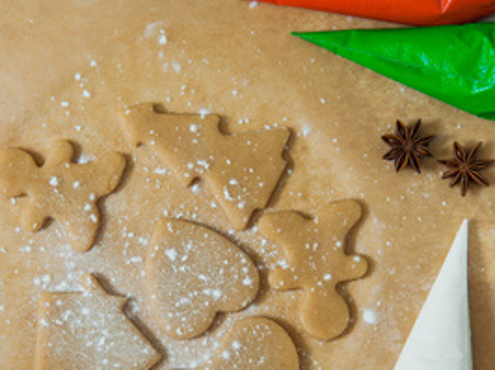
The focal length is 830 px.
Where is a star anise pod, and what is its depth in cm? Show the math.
Position in the image: (406, 145)
Opposite edges: (397, 171), (419, 119)
Size in the image = √((419 - 397)² + (171 - 119)²) = 56 px
Real size ≈ 2.7 cm
Depth = focal length × real size / size in the image = 830 × 2.7 / 56 = 40.0 cm
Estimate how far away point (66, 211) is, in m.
0.40
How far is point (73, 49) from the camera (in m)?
0.40
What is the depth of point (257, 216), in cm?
40.2
